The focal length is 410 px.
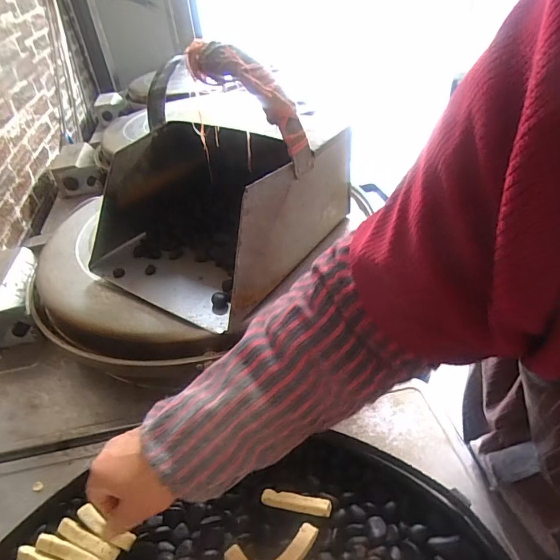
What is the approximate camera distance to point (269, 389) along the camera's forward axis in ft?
1.075

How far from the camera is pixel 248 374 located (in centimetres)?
33.3

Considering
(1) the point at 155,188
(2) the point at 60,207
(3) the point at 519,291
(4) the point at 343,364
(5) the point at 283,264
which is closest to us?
(3) the point at 519,291

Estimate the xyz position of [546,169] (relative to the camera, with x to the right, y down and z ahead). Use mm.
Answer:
(91, -38, 144)

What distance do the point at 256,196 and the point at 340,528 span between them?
1.226 ft

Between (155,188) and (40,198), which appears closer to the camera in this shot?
(155,188)

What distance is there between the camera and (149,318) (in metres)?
0.546

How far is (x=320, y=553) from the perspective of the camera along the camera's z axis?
1.279ft

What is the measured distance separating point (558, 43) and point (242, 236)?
0.375 m

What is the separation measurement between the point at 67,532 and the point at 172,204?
476mm

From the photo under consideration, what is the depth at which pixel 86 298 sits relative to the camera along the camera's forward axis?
0.591 meters

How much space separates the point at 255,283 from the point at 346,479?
9.79 inches

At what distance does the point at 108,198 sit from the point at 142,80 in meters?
1.410

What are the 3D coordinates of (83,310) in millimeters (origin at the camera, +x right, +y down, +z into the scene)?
(-284, 43, 574)

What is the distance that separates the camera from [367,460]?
44.9 centimetres

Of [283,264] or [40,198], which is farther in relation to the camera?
[40,198]

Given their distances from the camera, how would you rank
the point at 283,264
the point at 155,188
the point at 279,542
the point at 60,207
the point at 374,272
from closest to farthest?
the point at 374,272
the point at 279,542
the point at 283,264
the point at 155,188
the point at 60,207

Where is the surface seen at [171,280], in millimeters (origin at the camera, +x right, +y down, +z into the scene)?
(-160, 1, 589)

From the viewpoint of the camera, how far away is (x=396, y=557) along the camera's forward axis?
382 mm

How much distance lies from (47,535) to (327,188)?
0.553 metres

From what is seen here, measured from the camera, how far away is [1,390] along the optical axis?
2.101 feet

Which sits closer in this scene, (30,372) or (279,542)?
(279,542)

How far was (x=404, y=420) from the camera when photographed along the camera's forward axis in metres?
0.533
